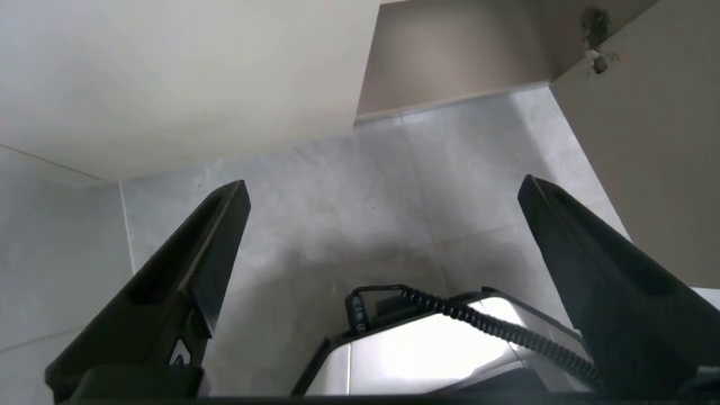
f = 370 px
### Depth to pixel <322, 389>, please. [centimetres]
44 centimetres

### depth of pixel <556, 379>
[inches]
19 inches

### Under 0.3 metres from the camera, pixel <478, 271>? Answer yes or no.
no

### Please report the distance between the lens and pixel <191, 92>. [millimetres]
381 millimetres

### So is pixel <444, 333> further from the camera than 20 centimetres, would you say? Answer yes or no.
yes

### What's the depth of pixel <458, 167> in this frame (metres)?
0.77 metres

